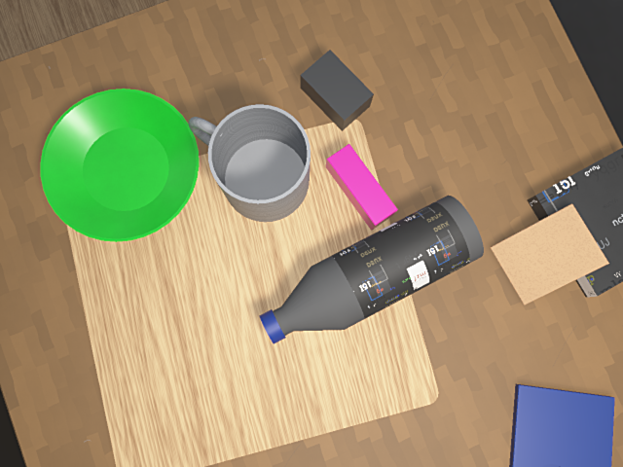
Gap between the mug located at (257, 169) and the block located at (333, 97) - 4.9 cm
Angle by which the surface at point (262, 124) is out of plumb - 0°
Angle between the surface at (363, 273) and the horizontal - 6°
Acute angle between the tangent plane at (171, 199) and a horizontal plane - 34°
